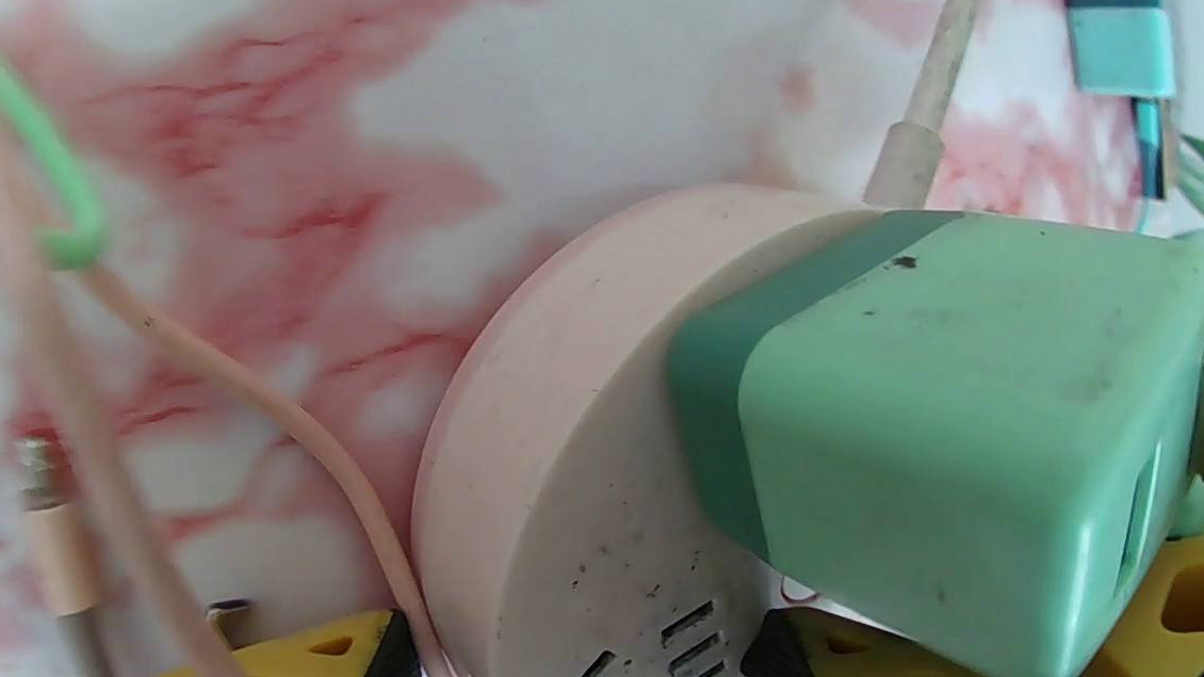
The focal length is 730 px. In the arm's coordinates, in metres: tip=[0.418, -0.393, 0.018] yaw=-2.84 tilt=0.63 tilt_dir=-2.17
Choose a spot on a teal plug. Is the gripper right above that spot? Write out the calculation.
Teal plug: pixel (942, 420)
Going straight down, the gripper lands at: (545, 620)
Error right in the image ≈ -0.001 m
Error up in the image ≈ 0.042 m
Image right, in the arm's axes = (cos(yaw), sin(yaw)) = (cos(-2.84), sin(-2.84)) = (-0.955, -0.297)
Image up, in the arm's axes = (-sin(yaw), cos(yaw)) = (0.297, -0.955)
Move = error right × image right + error up × image up = -0.001 × (-0.955, -0.297) + 0.042 × (0.297, -0.955) = (0.013, -0.040) m
Goal = tip + move = (0.418, -0.393) + (0.013, -0.040) = (0.431, -0.433) m
Distance to move = √(0.013² + (-0.040)²) = 0.042 m
Lined up (within 0.02 m)? 0.042 ≥ 0.02, so no
